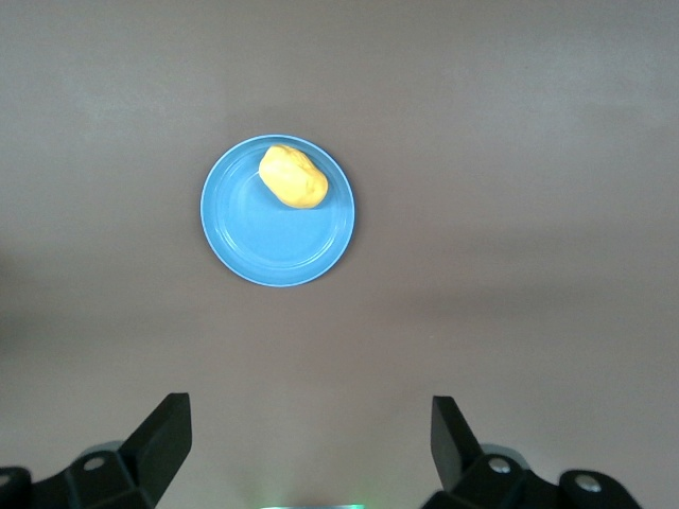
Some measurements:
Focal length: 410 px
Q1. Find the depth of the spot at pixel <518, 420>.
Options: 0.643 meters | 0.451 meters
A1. 0.643 meters

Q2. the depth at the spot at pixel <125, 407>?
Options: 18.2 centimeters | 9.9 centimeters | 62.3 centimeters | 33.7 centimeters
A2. 62.3 centimeters

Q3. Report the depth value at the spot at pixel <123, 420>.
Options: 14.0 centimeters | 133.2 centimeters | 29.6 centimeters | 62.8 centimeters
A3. 62.8 centimeters

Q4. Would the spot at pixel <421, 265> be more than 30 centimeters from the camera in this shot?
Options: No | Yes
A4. Yes

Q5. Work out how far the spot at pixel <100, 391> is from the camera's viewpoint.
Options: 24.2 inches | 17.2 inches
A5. 24.2 inches

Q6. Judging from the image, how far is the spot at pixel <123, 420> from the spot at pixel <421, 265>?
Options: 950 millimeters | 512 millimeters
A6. 512 millimeters

